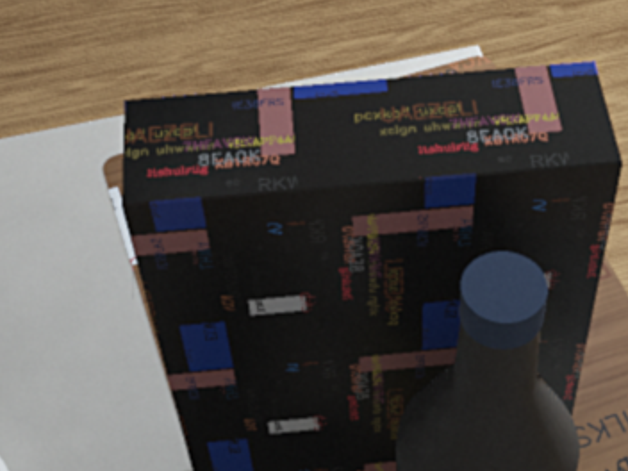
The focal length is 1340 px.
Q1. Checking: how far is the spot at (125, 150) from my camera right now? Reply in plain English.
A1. The camera sees the spot at (125, 150) at a depth of 51.3 centimetres.

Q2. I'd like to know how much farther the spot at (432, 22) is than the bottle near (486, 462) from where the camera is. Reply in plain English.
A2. The distance from the camera to the spot at (432, 22) exceeds that to the bottle near (486, 462) by 171.3 centimetres.

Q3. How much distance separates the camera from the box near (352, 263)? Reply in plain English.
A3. The depth of the box near (352, 263) is 53.6 centimetres.

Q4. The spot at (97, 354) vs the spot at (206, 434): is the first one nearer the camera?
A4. no

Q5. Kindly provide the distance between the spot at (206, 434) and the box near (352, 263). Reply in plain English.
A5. The Euclidean distance from the spot at (206, 434) to the box near (352, 263) measures 14.8 centimetres.

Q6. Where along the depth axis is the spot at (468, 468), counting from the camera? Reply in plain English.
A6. In camera coordinates, the spot at (468, 468) has a depth of 52.0 centimetres.

